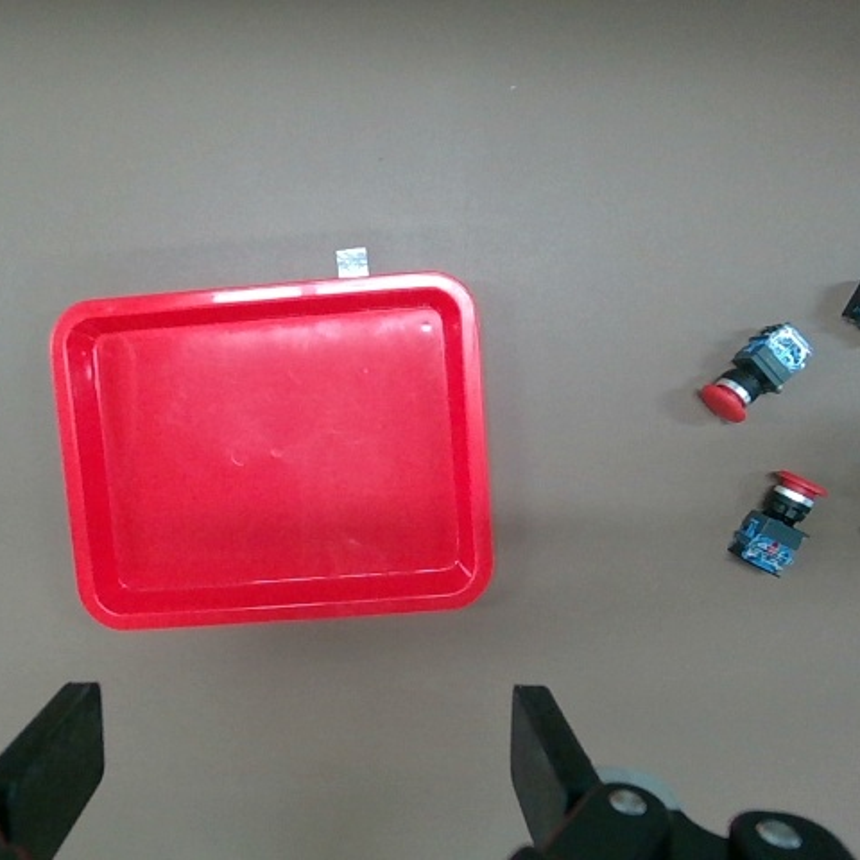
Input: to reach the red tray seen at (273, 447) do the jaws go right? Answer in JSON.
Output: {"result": false}
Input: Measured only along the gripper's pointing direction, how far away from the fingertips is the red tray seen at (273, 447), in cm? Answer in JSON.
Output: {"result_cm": 41.0}
